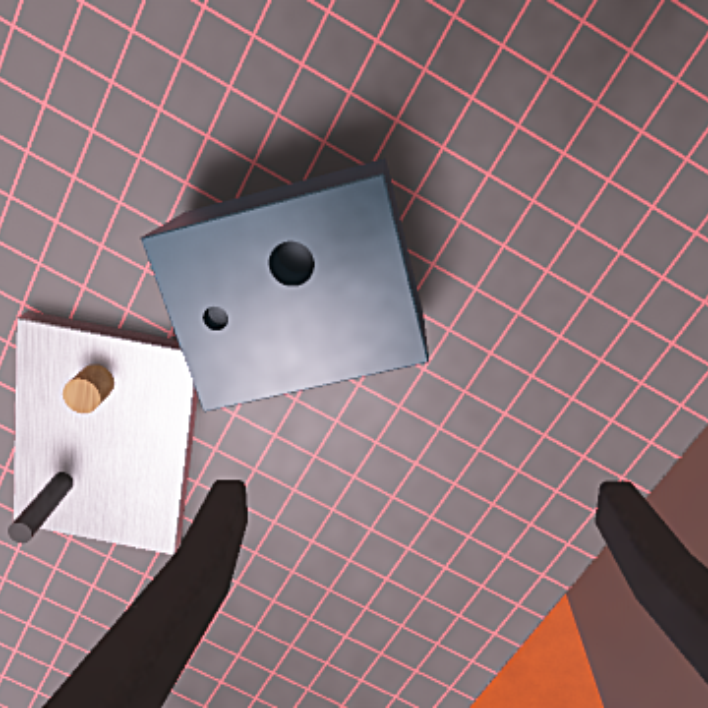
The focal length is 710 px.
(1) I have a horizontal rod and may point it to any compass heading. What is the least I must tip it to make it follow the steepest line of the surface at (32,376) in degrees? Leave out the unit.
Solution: 0
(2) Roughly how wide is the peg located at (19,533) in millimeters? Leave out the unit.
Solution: 8
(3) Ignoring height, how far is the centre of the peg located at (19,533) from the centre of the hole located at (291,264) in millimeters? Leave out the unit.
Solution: 131
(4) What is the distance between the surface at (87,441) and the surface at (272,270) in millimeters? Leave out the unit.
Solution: 110
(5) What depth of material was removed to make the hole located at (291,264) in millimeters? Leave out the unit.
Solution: 16
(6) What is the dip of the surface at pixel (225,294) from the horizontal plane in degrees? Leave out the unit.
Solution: 0
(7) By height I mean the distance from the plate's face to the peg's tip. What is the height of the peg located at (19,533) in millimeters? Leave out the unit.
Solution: 33
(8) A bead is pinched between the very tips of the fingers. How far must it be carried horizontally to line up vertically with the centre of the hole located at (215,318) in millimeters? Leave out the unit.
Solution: 56
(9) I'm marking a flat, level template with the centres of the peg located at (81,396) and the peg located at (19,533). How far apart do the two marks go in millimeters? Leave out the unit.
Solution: 45
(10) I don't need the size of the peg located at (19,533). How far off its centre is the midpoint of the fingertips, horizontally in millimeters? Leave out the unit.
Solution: 143
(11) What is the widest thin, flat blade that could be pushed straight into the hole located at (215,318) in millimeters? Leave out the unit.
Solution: 7
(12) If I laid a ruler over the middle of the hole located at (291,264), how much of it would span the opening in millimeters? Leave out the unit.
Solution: 13
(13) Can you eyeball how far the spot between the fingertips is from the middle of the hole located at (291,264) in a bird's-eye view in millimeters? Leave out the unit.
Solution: 41
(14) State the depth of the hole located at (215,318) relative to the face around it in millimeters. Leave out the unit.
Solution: 6
